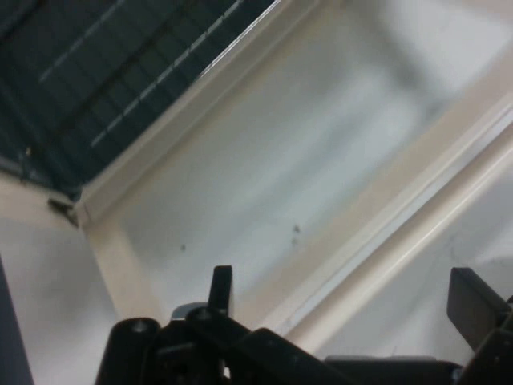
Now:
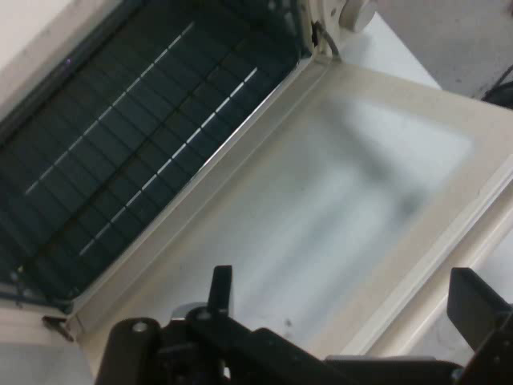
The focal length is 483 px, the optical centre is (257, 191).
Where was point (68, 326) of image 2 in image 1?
[75, 214]
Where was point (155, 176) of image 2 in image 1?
[171, 67]
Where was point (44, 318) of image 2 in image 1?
[50, 202]
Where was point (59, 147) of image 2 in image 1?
[74, 31]
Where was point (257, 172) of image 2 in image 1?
[277, 71]
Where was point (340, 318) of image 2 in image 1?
[345, 213]
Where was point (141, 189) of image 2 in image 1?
[156, 80]
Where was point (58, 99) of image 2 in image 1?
out of view
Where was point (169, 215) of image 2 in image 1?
[182, 110]
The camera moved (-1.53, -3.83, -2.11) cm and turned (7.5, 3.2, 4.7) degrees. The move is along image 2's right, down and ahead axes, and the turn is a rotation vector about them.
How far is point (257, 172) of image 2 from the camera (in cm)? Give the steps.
In image 1: (277, 71)
Lens distortion: small
Without the rotation = (277, 71) rotated by (-7.5, -3.2, -4.7) degrees = (243, 136)
Parallax in y = 136 - 172 = -36 px
Pixels from centre = 136 - 191 = -55 px
Depth = (focal length · move down - pixels from centre · move ahead) / parallax = (483 · (-3.83) - (-55) · (-2.11)) / (-36) = (-1849.89 - 116.05) / (-36) = -1965.94 / (-36) = 54.6 cm
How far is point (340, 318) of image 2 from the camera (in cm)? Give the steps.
In image 1: (345, 213)
Lens distortion: small
Without the rotation = (345, 213) rotated by (-7.5, -3.2, -4.7) degrees = (322, 270)
Parallax in y = 270 - 318 = -48 px
Pixels from centre = 270 - 191 = 79 px
Depth = (focal length · move down - pixels from centre · move ahead) / parallax = (483 · (-3.83) - 79 · (-2.11)) / (-48) = (-1849.89 - (-166.69)) / (-48) = -1683.2 / (-48) = 35.1 cm
